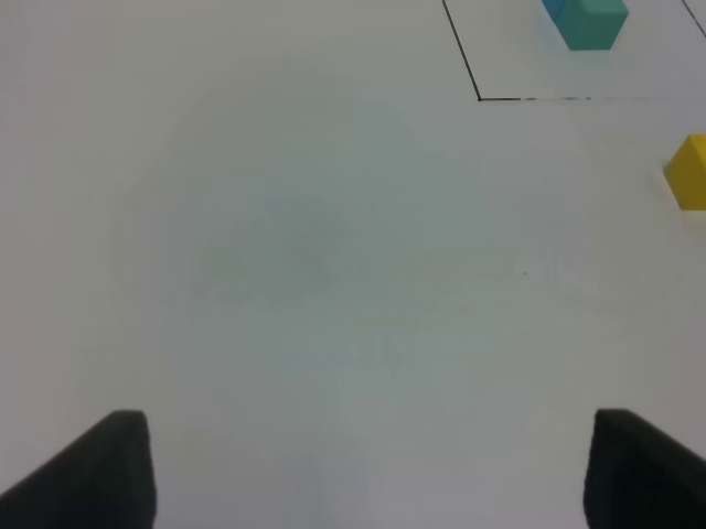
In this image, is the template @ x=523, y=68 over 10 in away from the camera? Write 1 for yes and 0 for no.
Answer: 1
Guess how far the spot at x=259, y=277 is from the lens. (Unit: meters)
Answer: 0.411 m
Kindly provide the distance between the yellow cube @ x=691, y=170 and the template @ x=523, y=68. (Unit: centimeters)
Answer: 15.5 cm
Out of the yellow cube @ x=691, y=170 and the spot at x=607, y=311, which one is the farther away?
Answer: the yellow cube @ x=691, y=170
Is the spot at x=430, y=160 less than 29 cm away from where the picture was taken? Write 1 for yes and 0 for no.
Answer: 0
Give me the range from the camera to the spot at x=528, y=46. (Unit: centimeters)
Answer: 57.4 cm
